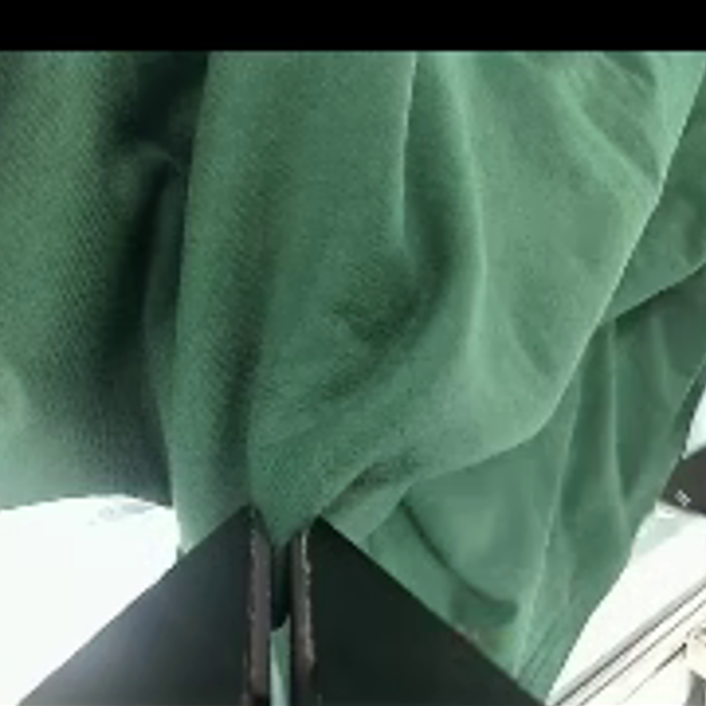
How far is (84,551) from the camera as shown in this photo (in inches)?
9.50

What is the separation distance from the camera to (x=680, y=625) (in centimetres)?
54.6

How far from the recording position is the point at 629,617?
504 mm

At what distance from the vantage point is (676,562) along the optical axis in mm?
535

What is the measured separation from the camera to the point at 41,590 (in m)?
0.234

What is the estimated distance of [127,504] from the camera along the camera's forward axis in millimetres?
249

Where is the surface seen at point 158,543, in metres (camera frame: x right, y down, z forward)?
(-0.054, 0.053, 0.259)

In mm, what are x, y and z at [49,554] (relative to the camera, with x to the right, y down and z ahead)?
(-77, 51, 234)

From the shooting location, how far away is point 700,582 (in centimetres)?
56.8

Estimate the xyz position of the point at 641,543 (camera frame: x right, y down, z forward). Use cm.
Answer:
(15.0, 9.9, 49.6)

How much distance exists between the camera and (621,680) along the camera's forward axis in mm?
500

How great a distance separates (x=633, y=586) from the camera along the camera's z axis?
0.498 meters
